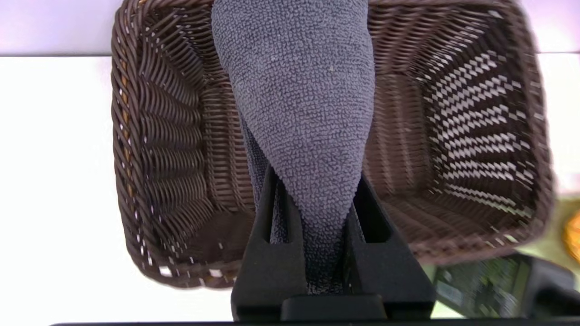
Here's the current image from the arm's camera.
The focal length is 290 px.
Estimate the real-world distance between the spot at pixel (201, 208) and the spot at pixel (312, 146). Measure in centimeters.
Approx. 18.8cm.
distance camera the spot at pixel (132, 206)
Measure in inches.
Approx. 7.0in.
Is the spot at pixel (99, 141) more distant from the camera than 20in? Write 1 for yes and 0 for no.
0
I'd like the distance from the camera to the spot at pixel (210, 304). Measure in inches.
Approx. 10.8in.
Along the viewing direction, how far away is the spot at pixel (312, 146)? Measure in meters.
Approx. 0.093m.
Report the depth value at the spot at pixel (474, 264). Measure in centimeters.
Approx. 24.7cm.
